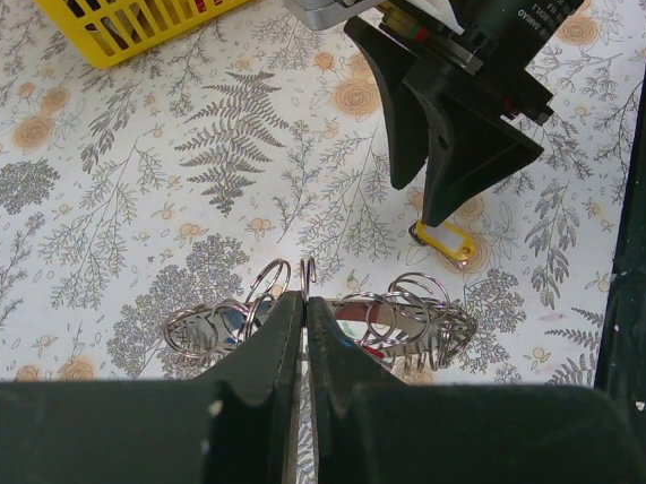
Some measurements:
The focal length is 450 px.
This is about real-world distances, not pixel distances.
Between the spot at (456,89) and the spot at (166,233), the distance is 25.9 centimetres.
Between the spot at (215,111) and the spot at (135,370), the distance is 24.0 centimetres.
Between the spot at (171,165) and the spot at (241,214), the distance is 8.5 centimetres.
